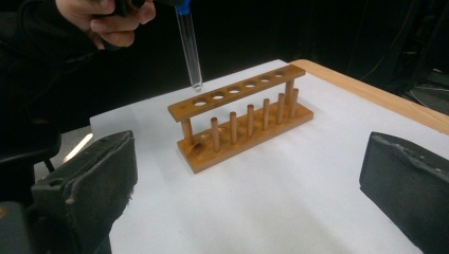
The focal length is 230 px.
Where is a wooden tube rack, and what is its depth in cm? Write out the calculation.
Pixel: (208, 147)
Opposite edges: (232, 83), (254, 145)
Span in the image = sqrt((254 - 232)^2 + (145 - 83)^2) = 66 px
Physical span: about 10.5 cm
Depth = focal length * physical span / span in the image = 230 * 10.5 / 66 = 36.6 cm
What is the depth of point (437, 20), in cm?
117.3
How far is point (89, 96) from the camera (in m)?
1.263
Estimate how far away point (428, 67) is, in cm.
145.3
